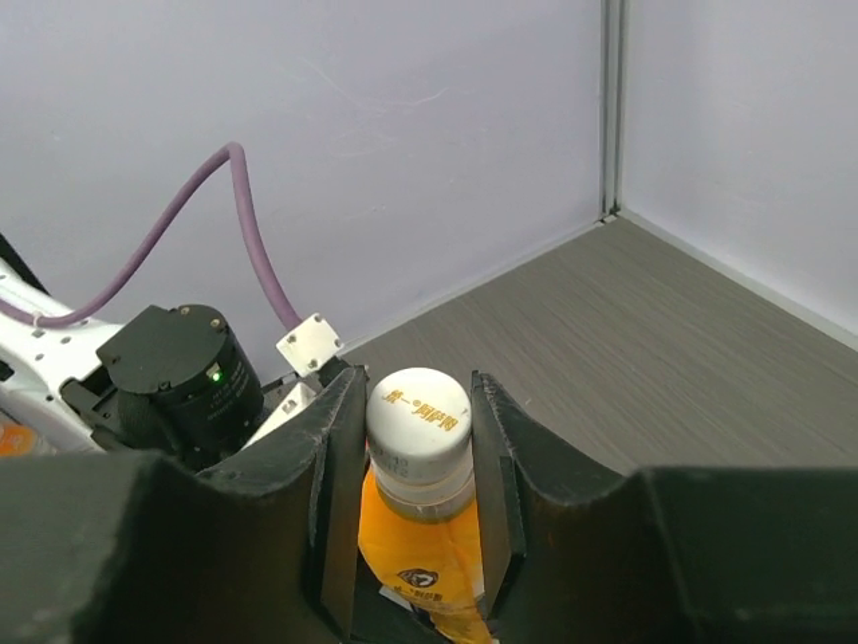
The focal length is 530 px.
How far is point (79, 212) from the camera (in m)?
0.62
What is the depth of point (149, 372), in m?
0.24
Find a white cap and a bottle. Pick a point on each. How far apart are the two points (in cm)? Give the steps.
White cap: at (418, 408), depth ≈ 13.4 cm
Bottle: at (418, 535), depth ≈ 15.7 cm
Difference in the image plane ≈ 4.2 cm
Depth difference = 15.7 − 13.4 = 2.3 cm
Straight-line distance = √(difference in the image plane² + depth difference²) = √(4.2² + 2.3²) = 4.8 cm
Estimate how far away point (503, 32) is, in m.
0.72
